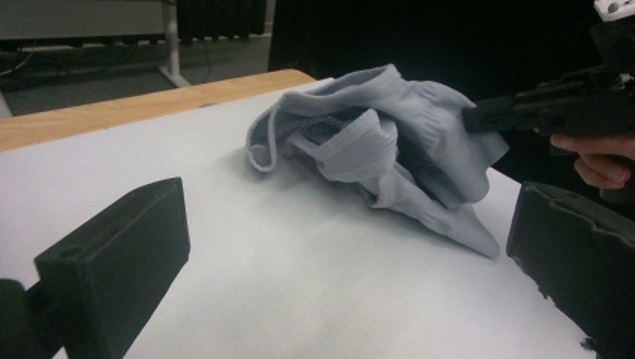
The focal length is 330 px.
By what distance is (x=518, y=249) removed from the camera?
3.35 inches

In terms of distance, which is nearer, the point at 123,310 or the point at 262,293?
the point at 123,310

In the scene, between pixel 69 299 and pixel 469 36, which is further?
pixel 469 36

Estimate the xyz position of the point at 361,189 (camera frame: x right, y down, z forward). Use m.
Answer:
(0.050, 0.010, 0.368)

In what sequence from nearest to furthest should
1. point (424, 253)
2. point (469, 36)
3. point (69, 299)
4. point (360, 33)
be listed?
1. point (69, 299)
2. point (424, 253)
3. point (469, 36)
4. point (360, 33)

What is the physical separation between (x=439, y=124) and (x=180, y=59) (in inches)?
82.45

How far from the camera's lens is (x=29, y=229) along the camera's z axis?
0.255 metres

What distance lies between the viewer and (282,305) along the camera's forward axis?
0.253 meters

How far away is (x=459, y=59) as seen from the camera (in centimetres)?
84.7

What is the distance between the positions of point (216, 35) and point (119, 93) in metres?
0.989

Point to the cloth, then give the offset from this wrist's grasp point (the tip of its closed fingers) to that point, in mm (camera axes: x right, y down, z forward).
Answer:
(375,141), offset (39, -40, 160)

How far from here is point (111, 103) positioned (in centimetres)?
44.6

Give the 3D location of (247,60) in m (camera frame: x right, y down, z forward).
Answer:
(-0.475, -0.816, 2.209)

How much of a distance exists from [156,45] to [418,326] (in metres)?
2.337

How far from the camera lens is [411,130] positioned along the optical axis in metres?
0.294

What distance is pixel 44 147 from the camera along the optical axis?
12.90 inches

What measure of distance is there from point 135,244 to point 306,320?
20.6cm

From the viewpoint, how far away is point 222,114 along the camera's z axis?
44.6 cm
